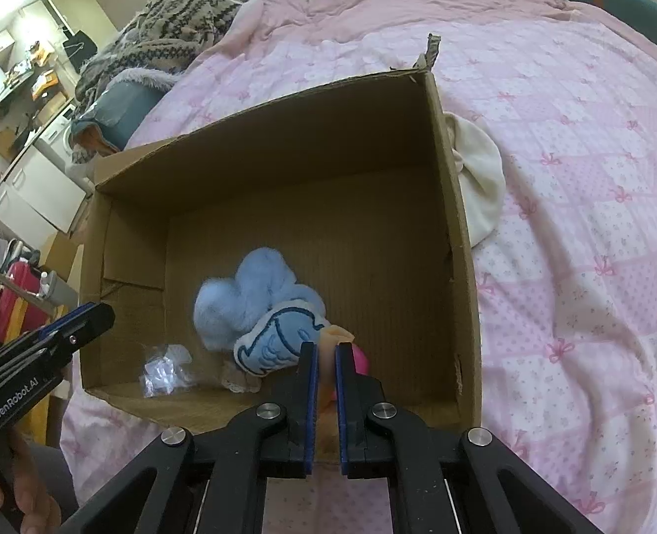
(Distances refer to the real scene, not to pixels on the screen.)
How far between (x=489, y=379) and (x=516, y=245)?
118 mm

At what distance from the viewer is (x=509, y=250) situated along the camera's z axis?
22.7cm

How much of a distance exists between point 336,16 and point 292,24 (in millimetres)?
162

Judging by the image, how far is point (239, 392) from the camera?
0.231 metres

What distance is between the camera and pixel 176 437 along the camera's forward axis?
63mm

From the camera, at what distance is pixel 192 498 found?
0.054 m

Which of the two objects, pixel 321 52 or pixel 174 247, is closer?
pixel 174 247

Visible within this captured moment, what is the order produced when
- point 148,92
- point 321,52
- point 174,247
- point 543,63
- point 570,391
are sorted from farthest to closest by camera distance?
point 321,52 > point 148,92 > point 543,63 > point 174,247 > point 570,391

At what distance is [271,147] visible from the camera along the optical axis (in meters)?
0.198

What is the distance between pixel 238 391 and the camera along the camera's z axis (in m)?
0.231

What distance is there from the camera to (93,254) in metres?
0.212

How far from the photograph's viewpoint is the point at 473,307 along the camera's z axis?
105 mm

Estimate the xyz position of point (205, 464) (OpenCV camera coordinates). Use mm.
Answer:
(-31, 50, 60)

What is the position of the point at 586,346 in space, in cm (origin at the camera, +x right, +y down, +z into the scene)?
(19.4, 5.8, 16.2)

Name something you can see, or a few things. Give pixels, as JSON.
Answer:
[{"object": "pink patterned quilt", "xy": [604, 229]}]

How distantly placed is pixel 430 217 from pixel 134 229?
0.898 ft

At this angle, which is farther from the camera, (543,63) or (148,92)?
(148,92)

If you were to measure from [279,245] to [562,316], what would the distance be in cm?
24.2
